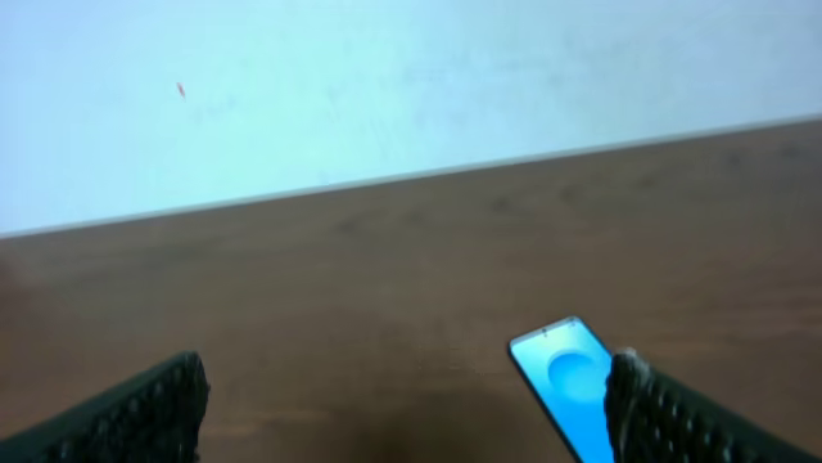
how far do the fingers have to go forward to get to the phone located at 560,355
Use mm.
197
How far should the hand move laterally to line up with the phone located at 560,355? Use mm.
122 to the right
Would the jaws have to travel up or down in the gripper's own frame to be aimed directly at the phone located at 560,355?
down
